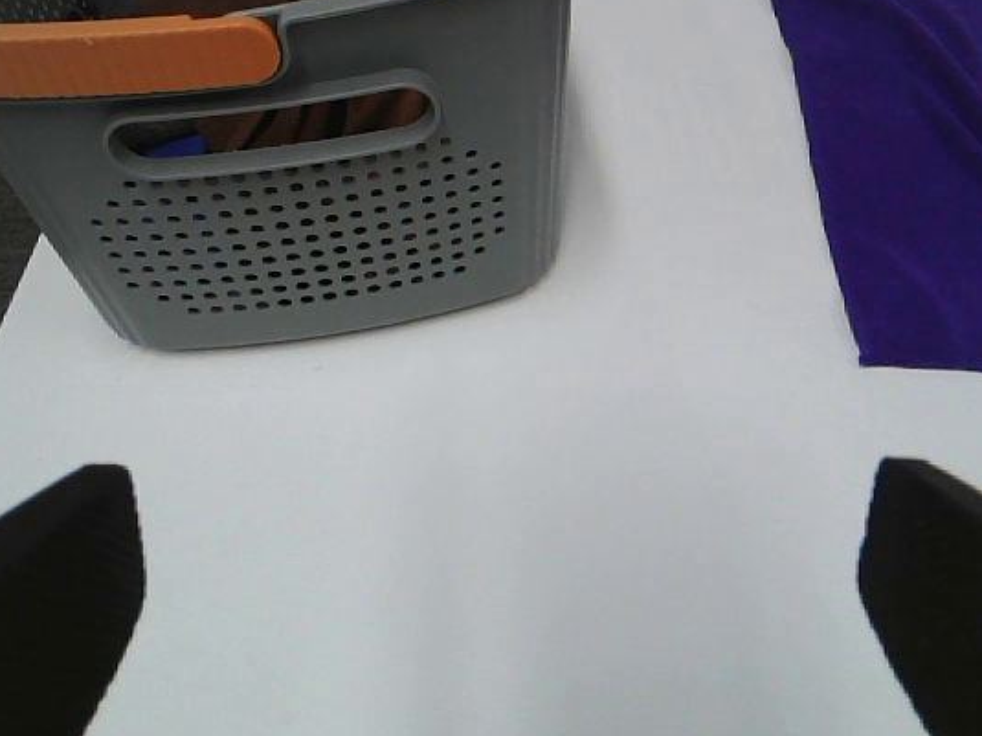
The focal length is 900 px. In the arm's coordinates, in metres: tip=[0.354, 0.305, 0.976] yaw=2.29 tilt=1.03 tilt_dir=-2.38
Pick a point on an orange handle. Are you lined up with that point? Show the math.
Orange handle: pixel (94, 52)
Going straight down, the gripper lands: below the image
Error right in the image ~ -0.140 m
Error up in the image ~ 0.203 m
Image right, in the arm's axes = (cos(yaw), sin(yaw)) = (cos(2.29), sin(2.29)) = (-0.659, 0.752)
Image up, in the arm's axes = (-sin(yaw), cos(yaw)) = (-0.752, -0.659)
Move = error right * image right + error up * image up = -0.140 * (-0.659, 0.752) + 0.203 * (-0.752, -0.659) = (-0.060, -0.239) m
Target = tip + move = (0.354, 0.305) + (-0.060, -0.239) = (0.294, 0.066) m
Distance to move = sqrt((-0.060)**2 + (-0.239)**2) = 0.246 m
Lined up (within 0.02 m)? 0.246 >= 0.02, so no
